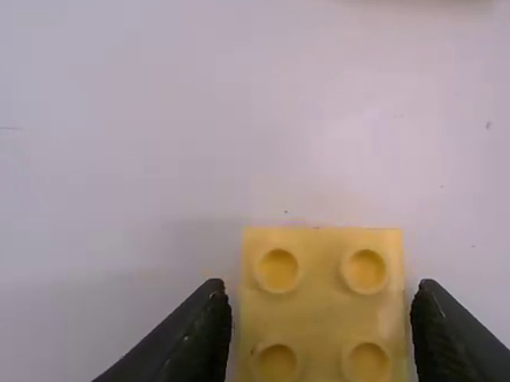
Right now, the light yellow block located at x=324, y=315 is 0.5 centimetres from the gripper tips.
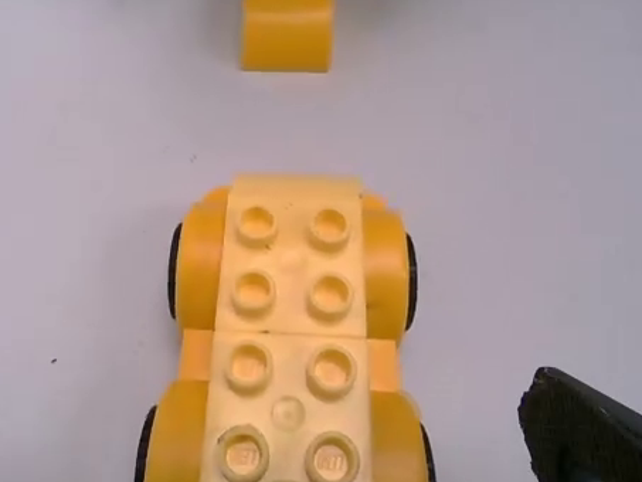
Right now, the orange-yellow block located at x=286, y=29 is 13.7 centimetres from the gripper tips.
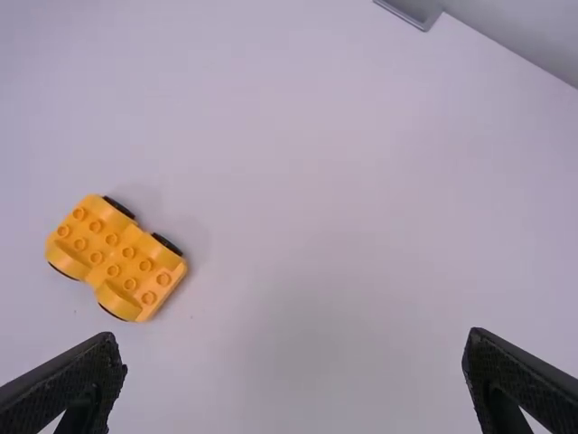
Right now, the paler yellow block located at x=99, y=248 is 20.9 centimetres from the gripper tips.
